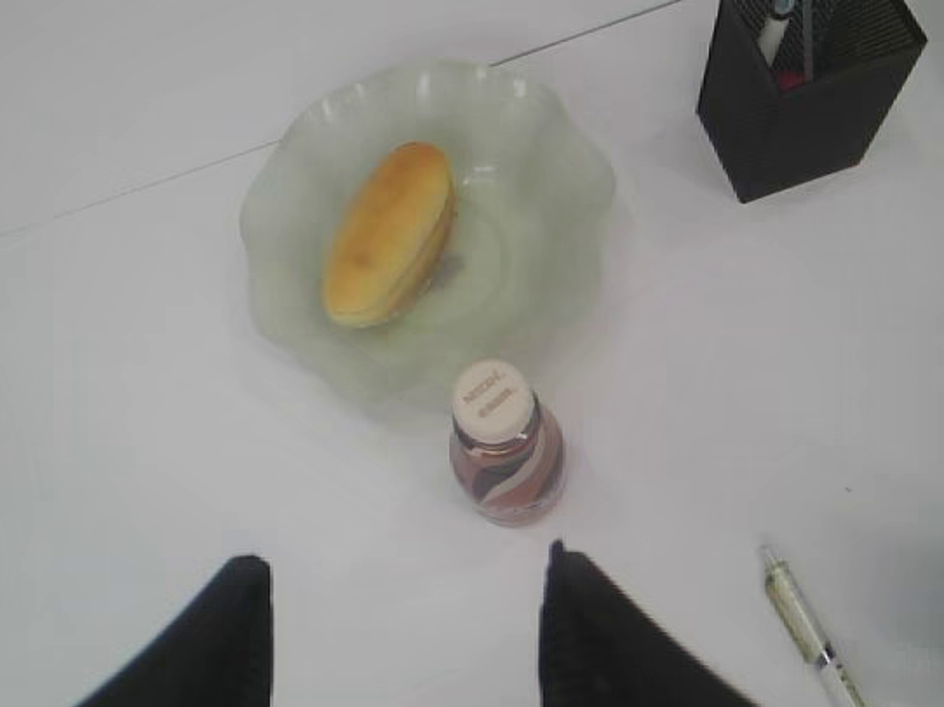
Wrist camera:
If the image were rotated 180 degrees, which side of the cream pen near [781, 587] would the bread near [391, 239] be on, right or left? right
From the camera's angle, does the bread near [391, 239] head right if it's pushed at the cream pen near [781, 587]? yes
